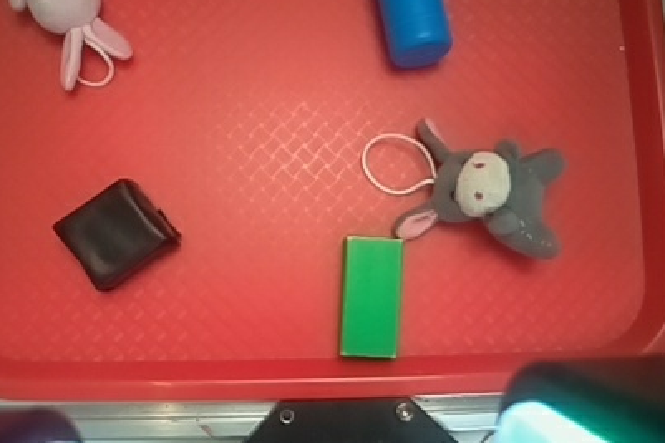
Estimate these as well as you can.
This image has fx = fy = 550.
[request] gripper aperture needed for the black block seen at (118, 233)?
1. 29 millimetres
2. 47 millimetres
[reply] 2.
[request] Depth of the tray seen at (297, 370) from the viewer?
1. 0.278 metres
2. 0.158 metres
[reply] 1.
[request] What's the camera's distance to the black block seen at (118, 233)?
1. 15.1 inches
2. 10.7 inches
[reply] 2.
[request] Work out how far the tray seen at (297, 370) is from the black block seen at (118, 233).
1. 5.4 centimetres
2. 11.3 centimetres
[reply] 2.
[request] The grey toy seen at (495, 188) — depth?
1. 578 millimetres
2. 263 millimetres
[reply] 2.
